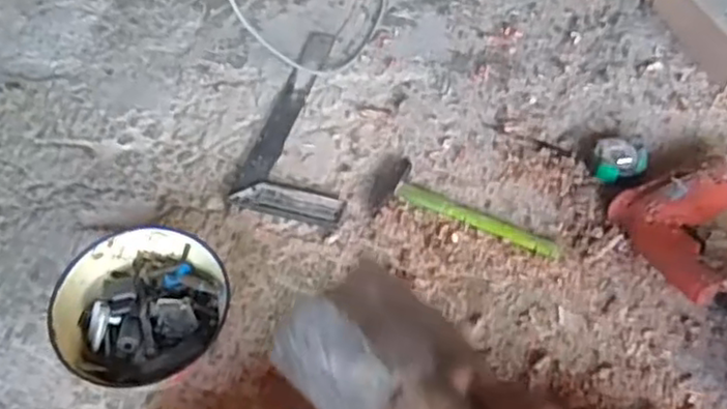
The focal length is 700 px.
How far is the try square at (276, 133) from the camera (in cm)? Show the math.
Endpoints: (333, 35), (281, 219)
Physical size ≈ 27.5 cm
Size in pixels = √((333 - 281)² + (219 - 35)²) = 191 px
Depth = focal length · physical size / size in pixels = 700 · 27.5 / 191 = 100.8 cm
